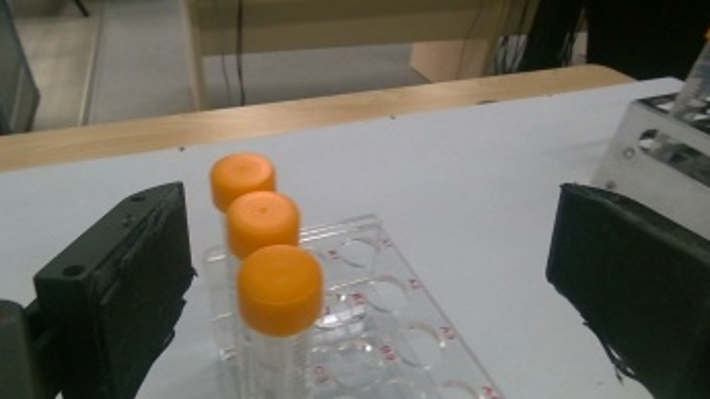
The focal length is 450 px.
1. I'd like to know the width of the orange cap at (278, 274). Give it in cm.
2.0 cm
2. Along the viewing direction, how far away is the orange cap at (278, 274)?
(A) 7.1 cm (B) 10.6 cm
B
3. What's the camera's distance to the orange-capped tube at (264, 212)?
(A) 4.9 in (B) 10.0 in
A
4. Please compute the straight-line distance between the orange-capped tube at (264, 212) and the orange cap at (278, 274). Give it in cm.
2.4 cm
